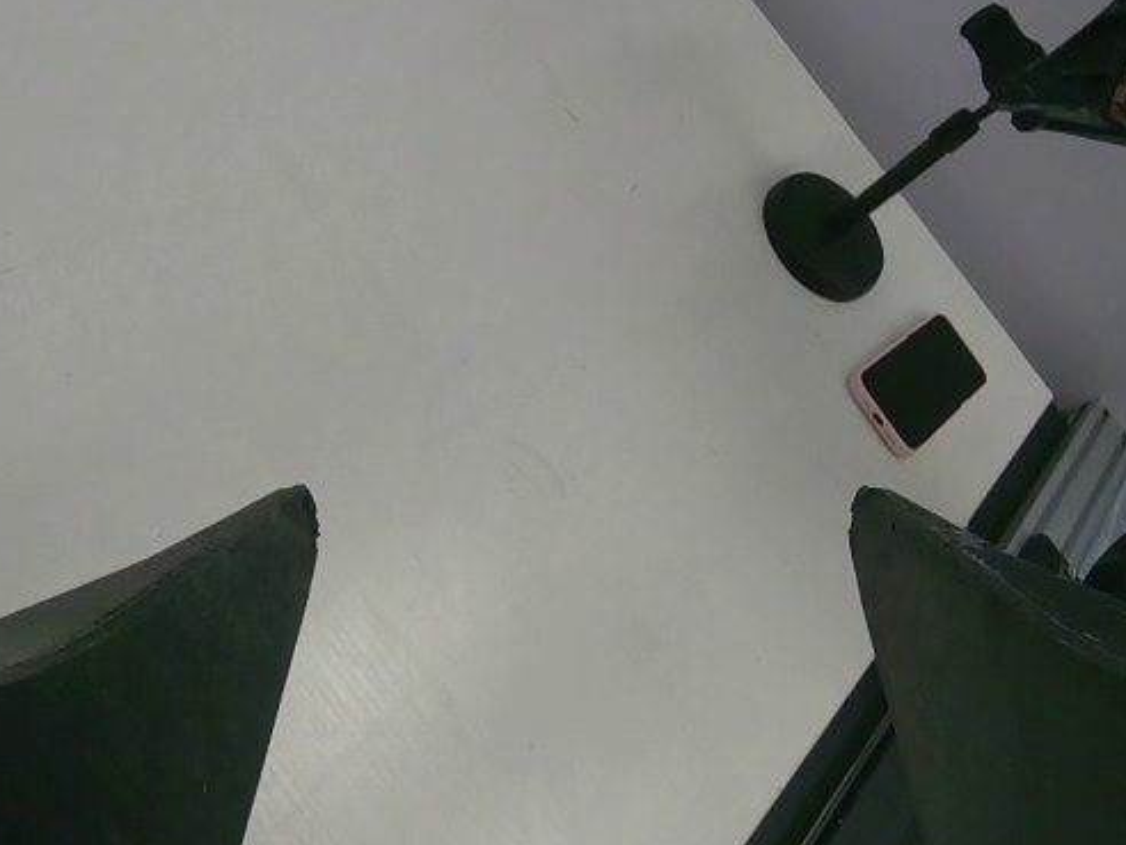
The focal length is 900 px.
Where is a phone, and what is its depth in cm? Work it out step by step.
Location: (914, 388)
Edge pixels: (889, 345), (947, 422)
Size in the image = sqrt((947 - 889)**2 + (422 - 345)**2) = 96 px
True size ~ 7.4 cm
Depth = focal length * true size / size in the image = 900 * 7.4 / 96 = 69.4 cm
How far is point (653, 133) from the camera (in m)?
0.667
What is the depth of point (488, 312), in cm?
52.9
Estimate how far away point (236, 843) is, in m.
0.117
